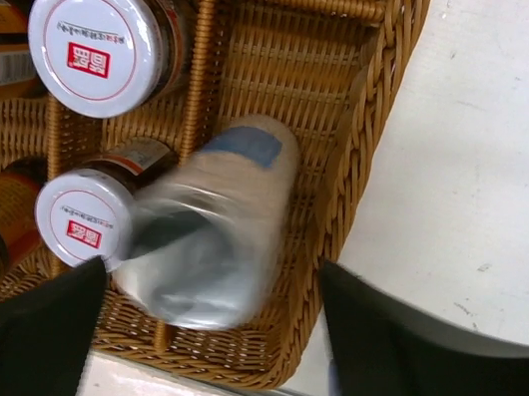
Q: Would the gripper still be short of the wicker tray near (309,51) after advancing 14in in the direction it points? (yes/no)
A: No.
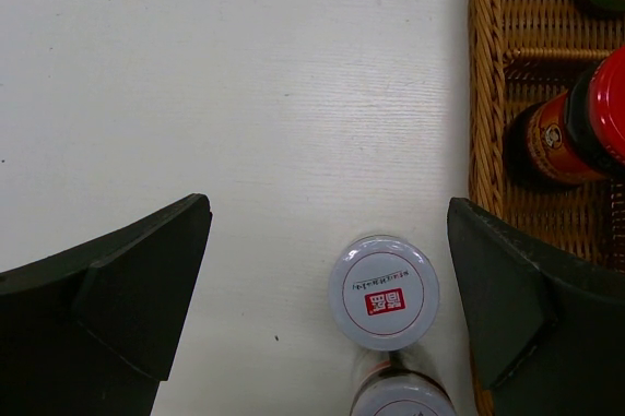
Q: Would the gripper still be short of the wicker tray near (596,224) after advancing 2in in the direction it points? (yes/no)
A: Yes.
